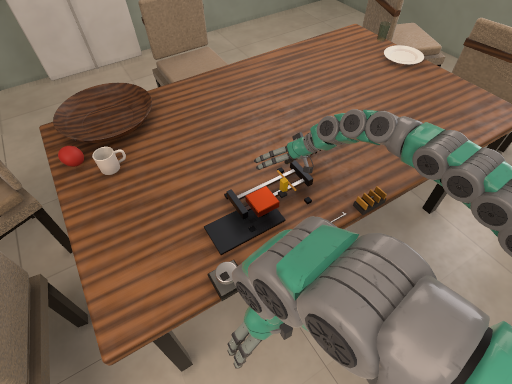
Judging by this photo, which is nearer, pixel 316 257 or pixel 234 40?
pixel 316 257

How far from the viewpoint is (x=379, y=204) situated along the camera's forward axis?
116.4 centimetres

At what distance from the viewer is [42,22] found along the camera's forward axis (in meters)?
2.880

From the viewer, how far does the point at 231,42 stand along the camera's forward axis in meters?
3.682

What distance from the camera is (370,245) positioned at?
25.7 cm

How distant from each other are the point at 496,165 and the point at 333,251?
0.566 metres

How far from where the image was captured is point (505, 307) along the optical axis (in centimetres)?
170.0

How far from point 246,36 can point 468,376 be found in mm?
4076

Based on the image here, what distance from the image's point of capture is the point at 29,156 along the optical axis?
2531 mm

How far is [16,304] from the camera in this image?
3.664ft

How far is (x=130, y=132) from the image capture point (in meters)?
1.432

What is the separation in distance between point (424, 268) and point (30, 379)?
4.533 ft

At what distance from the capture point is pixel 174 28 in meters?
2.263

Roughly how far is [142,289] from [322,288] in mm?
883

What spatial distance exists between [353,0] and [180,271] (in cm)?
443.1

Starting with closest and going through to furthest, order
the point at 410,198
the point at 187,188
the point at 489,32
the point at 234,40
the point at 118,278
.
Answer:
the point at 118,278, the point at 187,188, the point at 489,32, the point at 410,198, the point at 234,40

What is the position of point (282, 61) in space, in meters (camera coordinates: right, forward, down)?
(0.153, 1.854, -0.753)

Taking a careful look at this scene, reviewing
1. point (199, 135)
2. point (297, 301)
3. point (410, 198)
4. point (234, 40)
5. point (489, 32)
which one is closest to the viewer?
point (297, 301)

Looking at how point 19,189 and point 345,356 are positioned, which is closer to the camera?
point 345,356

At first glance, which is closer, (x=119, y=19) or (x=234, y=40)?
(x=119, y=19)

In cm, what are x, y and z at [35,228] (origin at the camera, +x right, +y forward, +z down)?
(-143.3, 209.0, 23.7)

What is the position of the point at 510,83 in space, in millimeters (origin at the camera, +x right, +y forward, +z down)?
(1430, 1806, -609)

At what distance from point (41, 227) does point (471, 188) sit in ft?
7.701
